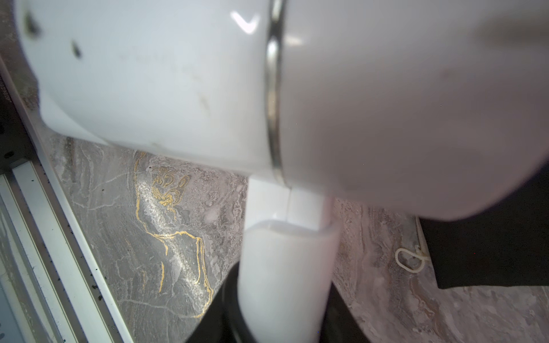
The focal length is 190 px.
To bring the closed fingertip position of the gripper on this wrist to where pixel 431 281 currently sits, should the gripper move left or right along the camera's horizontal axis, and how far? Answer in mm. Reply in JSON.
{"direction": "right", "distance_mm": 218}

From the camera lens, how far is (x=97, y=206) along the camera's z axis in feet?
0.79

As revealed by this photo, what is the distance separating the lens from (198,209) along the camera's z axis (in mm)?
251

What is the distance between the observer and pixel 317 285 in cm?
6.0

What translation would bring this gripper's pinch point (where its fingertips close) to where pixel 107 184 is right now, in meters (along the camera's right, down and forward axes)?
(-0.214, -0.031, 0.150)

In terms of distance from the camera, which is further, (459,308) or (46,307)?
(459,308)

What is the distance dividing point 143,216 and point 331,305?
256 millimetres

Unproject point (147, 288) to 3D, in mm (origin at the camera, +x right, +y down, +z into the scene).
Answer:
(-152, 134, 230)

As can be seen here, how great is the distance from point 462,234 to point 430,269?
61mm

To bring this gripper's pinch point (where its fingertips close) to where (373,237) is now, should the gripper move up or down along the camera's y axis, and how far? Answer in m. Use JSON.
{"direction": "down", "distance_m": 0.040}

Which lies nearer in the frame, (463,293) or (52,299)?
(52,299)

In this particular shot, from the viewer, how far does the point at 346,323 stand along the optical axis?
0.204 ft

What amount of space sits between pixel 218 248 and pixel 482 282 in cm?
33.2

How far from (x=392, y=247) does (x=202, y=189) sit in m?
0.27

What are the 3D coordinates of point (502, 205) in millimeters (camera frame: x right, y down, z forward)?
(331, 50, 279)

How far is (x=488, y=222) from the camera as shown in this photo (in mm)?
268

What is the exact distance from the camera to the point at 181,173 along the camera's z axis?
0.26 metres

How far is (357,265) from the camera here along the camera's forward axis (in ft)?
0.86

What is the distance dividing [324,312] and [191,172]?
9.24 inches

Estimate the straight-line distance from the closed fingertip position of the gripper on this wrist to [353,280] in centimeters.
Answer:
21.2

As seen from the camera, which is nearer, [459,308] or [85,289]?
[85,289]

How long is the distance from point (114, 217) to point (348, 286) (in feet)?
1.02

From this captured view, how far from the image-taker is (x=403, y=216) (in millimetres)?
280

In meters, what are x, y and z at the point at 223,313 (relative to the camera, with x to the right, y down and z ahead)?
(-0.017, 0.046, 0.066)

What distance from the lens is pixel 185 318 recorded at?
0.23m
